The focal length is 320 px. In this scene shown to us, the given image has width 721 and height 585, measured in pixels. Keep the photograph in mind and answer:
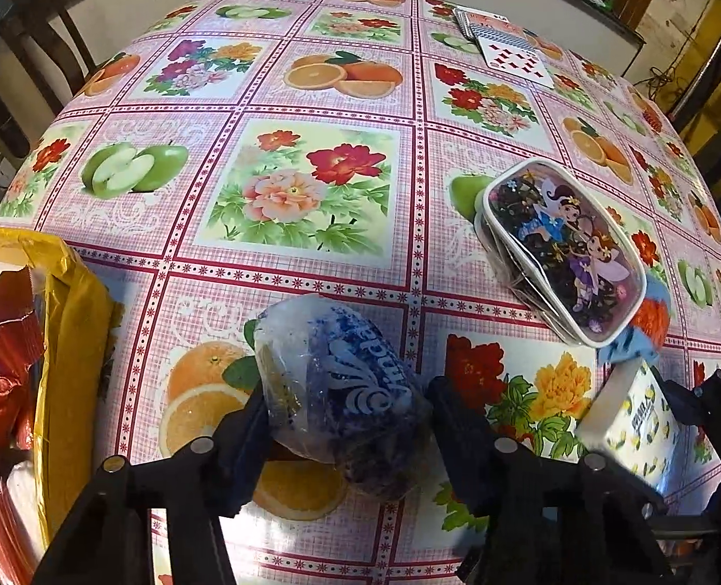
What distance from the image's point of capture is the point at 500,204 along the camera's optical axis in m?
0.14

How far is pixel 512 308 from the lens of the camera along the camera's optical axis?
0.474 feet

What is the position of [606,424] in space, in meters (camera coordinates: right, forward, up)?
(0.117, 0.107, -0.061)

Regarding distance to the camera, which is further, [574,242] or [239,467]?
[574,242]

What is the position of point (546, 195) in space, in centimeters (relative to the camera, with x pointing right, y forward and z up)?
(9.5, 13.8, 5.0)

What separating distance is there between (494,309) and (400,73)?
0.662 ft

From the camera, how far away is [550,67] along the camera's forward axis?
10.97 inches

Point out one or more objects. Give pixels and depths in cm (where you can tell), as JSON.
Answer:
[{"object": "flowered tabletop", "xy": [318, 252], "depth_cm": 14.6}, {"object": "yellow bag", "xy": [68, 334]}]

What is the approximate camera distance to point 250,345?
0.422ft

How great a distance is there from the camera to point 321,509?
10.6 centimetres

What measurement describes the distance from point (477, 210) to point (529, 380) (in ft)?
0.30

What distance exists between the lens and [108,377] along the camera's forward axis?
0.11 m

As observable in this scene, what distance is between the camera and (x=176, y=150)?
0.534 ft

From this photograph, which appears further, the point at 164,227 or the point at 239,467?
the point at 164,227

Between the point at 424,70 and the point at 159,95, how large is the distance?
219 mm

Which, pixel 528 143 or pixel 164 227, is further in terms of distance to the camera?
pixel 528 143

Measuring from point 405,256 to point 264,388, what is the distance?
87 mm

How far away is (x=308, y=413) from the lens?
0.09m
